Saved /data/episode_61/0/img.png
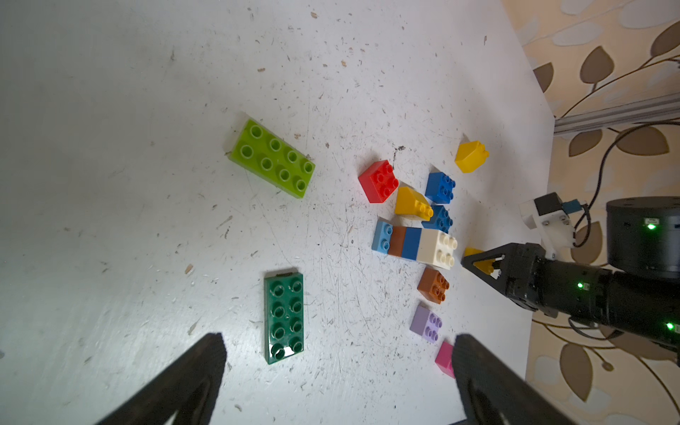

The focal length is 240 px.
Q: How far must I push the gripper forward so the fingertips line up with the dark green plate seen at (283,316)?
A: 3.0 in
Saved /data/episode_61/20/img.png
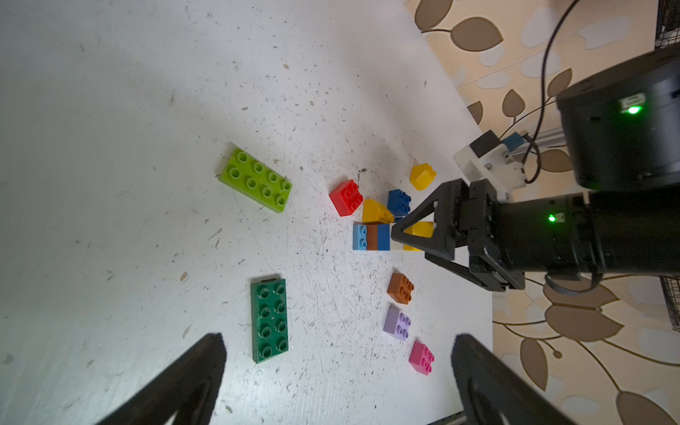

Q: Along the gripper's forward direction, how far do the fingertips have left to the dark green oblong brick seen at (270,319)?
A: 3.5 in
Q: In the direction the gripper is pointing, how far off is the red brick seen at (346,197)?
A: 7.8 in
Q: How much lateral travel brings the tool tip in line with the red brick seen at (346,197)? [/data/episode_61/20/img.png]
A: right by 0.4 in
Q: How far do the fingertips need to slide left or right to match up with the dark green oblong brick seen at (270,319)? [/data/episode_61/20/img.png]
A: left by 2.5 in
